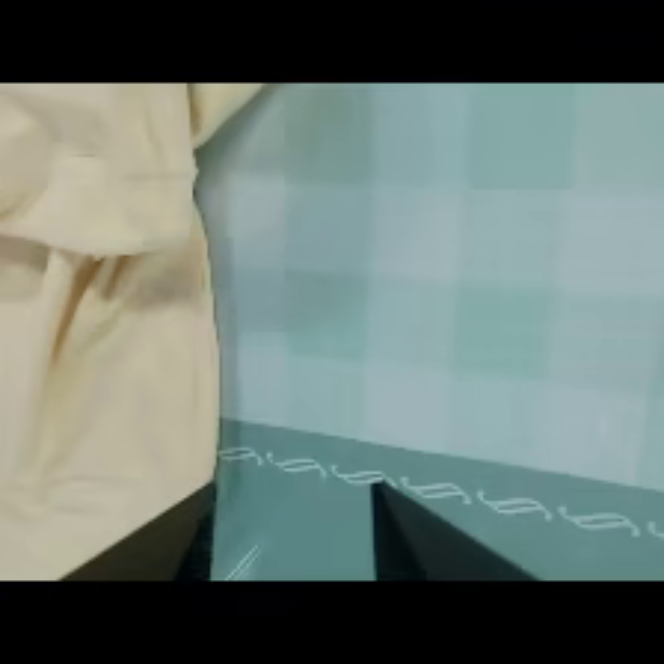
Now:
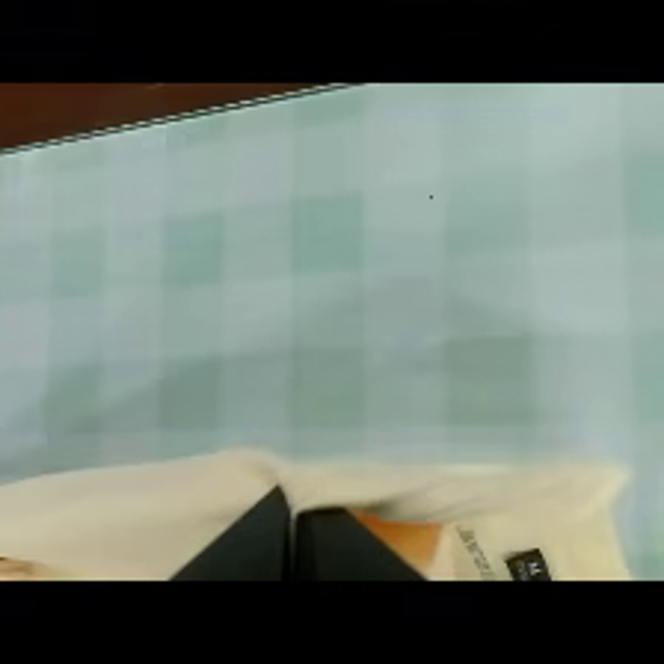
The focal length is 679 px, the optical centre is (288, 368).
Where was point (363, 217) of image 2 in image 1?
out of view
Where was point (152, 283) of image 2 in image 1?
out of view
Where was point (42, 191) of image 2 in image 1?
out of view
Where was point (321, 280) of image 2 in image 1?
out of view
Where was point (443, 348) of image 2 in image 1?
out of view
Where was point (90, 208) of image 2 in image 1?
out of view
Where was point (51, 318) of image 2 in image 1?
out of view
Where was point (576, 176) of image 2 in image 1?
out of view
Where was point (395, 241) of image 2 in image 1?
out of view
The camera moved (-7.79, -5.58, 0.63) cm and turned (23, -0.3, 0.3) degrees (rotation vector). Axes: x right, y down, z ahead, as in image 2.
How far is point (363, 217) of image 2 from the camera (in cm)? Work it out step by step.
In image 1: out of view, so can't triangulate
Depth by eye ≈ 34.4 cm
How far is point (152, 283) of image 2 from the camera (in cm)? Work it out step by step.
In image 1: out of view, so can't triangulate
Depth by eye ≈ 38.7 cm
